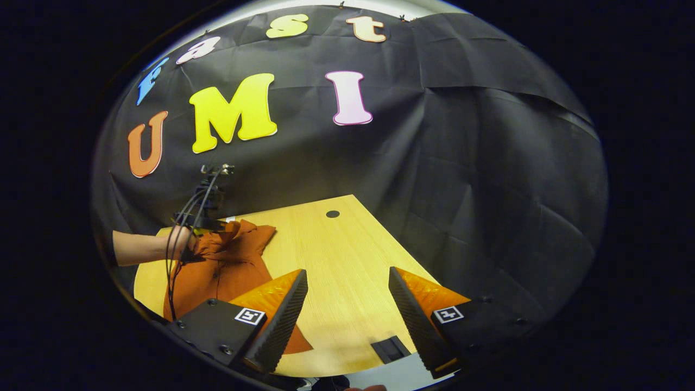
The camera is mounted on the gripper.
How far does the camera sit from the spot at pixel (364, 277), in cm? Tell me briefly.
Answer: The depth of the spot at pixel (364, 277) is 39 centimetres.
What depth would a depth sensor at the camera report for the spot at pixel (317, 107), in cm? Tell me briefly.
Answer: The depth of the spot at pixel (317, 107) is 57 centimetres.
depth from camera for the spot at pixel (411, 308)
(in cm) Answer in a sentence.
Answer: The camera sees the spot at pixel (411, 308) at a depth of 9 centimetres.
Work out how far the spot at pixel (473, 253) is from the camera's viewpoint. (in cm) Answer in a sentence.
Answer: By my estimate, the spot at pixel (473, 253) is 60 centimetres from the camera.
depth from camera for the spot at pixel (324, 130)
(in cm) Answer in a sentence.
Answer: The distance between the camera and the spot at pixel (324, 130) comes out to 63 centimetres.
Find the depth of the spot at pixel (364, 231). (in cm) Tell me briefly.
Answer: The depth at the spot at pixel (364, 231) is 58 centimetres.
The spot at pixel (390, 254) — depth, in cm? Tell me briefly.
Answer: The depth at the spot at pixel (390, 254) is 46 centimetres.
